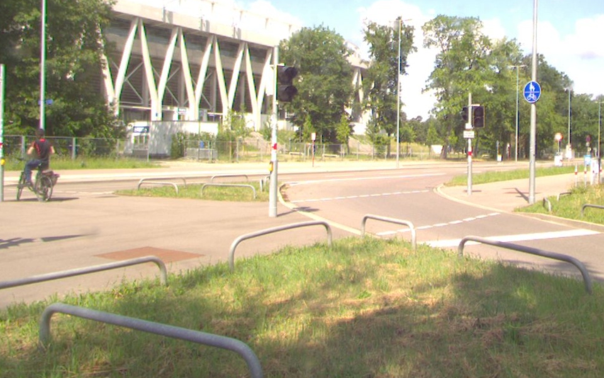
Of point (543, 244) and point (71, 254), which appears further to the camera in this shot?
point (543, 244)

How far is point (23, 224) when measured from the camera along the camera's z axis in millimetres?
12049

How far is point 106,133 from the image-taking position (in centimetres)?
5000

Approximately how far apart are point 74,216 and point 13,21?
4459cm

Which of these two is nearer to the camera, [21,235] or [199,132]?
[21,235]

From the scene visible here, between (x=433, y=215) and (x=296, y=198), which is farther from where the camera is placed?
(x=296, y=198)

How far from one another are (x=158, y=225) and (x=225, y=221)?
1298mm

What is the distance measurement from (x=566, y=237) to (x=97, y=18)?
48.7 m

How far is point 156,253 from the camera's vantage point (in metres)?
9.05

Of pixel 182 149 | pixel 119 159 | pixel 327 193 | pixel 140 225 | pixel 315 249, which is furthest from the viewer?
pixel 182 149

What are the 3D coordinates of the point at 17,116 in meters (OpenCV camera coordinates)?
(-19.25, -4.90, 46.07)

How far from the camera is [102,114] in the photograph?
1982 inches

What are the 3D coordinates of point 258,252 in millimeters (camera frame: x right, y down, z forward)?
(-560, 837, 8883)

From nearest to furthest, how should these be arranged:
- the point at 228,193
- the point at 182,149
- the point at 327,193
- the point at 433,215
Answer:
the point at 433,215 < the point at 228,193 < the point at 327,193 < the point at 182,149

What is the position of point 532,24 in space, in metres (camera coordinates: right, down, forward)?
(6.73, -4.61, 17.01)

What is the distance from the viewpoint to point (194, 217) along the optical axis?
13.3 meters

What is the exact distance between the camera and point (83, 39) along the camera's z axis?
182 feet

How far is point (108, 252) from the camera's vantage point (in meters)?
9.13

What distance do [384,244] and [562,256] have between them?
258cm

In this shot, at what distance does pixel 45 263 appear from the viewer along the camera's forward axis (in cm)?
851

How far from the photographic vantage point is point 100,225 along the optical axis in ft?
38.7

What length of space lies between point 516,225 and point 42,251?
872 centimetres

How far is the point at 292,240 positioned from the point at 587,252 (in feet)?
15.1
